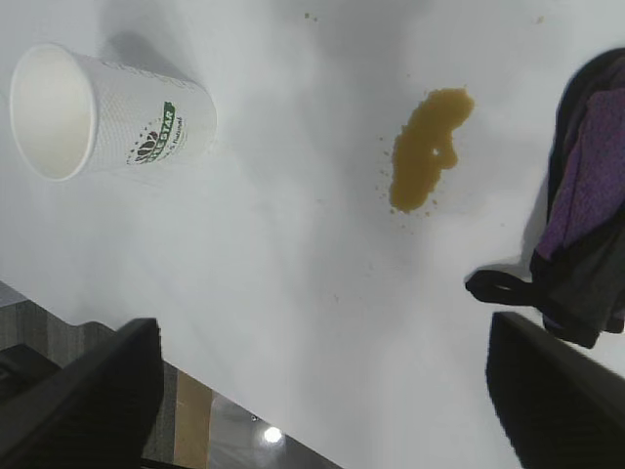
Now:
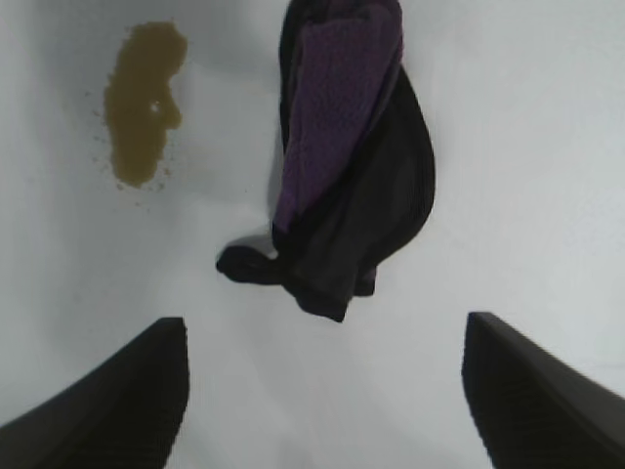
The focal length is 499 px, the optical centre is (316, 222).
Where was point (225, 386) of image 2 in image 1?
[451, 398]
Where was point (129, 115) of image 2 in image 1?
[412, 157]
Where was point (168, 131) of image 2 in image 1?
[443, 170]
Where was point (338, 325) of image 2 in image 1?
hidden
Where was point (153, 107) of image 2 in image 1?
[434, 152]
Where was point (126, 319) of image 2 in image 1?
[373, 323]
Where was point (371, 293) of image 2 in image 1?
[620, 331]
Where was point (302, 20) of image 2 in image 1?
[585, 87]
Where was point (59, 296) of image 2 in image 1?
[321, 295]
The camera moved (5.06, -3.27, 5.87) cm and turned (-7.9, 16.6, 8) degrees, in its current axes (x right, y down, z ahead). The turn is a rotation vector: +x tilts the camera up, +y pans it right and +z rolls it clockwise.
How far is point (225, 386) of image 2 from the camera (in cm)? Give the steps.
Match in image 1: (451, 398)
Lens distortion: small
Without the rotation = (451, 398) rotated by (7.9, -16.6, -8) degrees = (318, 309)
Disparity in x = 318 - 225 = 93 px
Pixels from centre = 318 - 316 = 2 px
Depth = (focal length * move right - pixels from centre * move ahead) / disparity = (499 * 5.06 - 2 * 5.87) / 93 = (2524.94 - 11.74) / 93 = 2513.2 / 93 = 27.0 cm
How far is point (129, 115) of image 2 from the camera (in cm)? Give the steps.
Match in image 1: (412, 157)
Lens distortion: small
Without the rotation = (412, 157) rotated by (7.9, -16.6, -8) degrees = (252, 83)
Disparity in x = 252 - 129 = 123 px
Pixels from centre = 252 - 316 = -64 px
Depth = (focal length * move right - pixels from centre * move ahead) / disparity = (499 * 5.06 - (-64) * 5.87) / 123 = (2524.94 - (-375.68)) / 123 = 2900.62 / 123 = 23.6 cm
